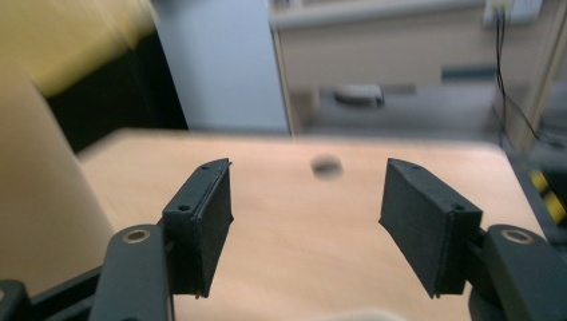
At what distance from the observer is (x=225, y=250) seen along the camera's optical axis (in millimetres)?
348

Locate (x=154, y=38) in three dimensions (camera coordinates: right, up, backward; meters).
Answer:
(-0.636, 0.605, -1.431)

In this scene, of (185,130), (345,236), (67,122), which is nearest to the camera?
(345,236)

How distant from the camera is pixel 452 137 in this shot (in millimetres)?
1511

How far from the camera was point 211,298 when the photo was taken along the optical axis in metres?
0.297

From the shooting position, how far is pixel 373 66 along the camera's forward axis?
4.531 feet

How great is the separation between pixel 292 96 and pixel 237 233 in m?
1.403

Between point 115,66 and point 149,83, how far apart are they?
0.560 ft

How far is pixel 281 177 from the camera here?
457 mm

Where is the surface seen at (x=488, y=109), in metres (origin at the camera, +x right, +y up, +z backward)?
(1.203, 0.299, -1.683)

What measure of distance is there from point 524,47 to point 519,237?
4.756 ft

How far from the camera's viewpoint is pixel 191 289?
0.246 feet

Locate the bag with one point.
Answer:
(60,40)

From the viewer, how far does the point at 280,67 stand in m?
1.554

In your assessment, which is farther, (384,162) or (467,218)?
(384,162)

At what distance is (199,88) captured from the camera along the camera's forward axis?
1804 millimetres

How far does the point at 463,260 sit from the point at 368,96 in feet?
6.641

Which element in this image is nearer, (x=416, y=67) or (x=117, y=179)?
(x=117, y=179)
